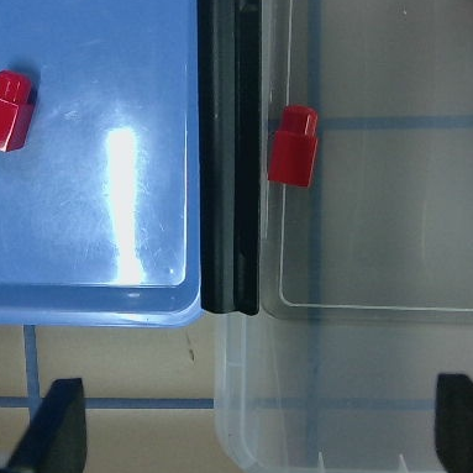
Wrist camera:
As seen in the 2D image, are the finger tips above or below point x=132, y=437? above
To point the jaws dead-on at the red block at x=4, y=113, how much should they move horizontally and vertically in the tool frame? 167 mm left and 79 mm up
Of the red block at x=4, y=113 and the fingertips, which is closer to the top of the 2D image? the red block at x=4, y=113
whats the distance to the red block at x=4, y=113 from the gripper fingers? 328 mm
